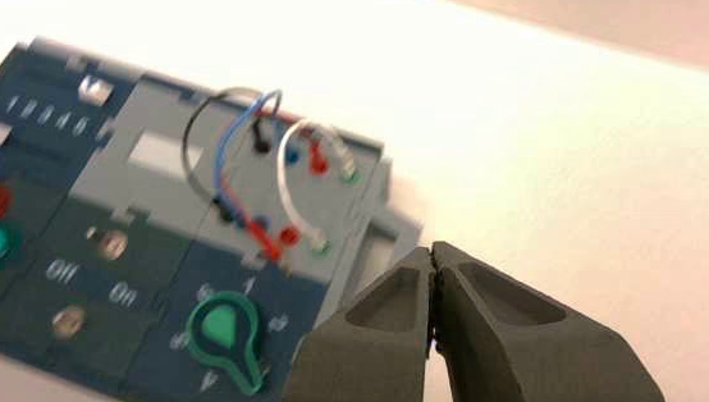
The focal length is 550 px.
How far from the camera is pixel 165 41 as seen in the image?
1.754 feet

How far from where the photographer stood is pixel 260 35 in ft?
1.752

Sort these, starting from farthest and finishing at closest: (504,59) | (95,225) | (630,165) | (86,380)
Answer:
(504,59) > (630,165) > (95,225) > (86,380)

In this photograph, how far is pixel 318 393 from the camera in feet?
0.239

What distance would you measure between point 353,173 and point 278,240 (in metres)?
0.071

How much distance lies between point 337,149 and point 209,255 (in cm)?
11.7

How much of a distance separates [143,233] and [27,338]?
0.093 m

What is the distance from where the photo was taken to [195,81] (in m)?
0.516

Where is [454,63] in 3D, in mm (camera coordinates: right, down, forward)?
(98, -134, 518)

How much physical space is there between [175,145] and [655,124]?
0.424m

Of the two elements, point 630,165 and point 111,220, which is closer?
point 111,220

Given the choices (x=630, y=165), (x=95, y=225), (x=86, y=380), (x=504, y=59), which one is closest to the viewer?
(x=86, y=380)

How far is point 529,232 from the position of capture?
459mm

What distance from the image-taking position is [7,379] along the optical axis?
1.434 ft

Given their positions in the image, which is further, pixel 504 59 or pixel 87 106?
pixel 504 59

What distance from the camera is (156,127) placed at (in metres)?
0.420

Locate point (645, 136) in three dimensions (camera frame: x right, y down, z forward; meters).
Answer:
(0.272, -0.060, 0.484)

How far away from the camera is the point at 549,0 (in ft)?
1.621

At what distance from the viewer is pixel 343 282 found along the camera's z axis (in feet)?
1.217

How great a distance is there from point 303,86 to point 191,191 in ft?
0.545

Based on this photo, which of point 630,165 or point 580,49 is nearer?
point 630,165

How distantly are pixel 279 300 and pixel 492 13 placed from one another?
359 millimetres

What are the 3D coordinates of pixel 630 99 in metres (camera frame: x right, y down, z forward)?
(0.265, -0.098, 0.498)
